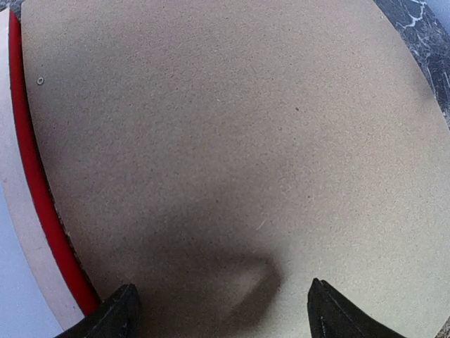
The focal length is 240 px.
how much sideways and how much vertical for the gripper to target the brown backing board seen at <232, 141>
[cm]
right: 0.4; up: 5.1
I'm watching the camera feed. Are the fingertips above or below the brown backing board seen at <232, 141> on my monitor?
below
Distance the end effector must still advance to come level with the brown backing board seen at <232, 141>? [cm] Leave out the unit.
5.4
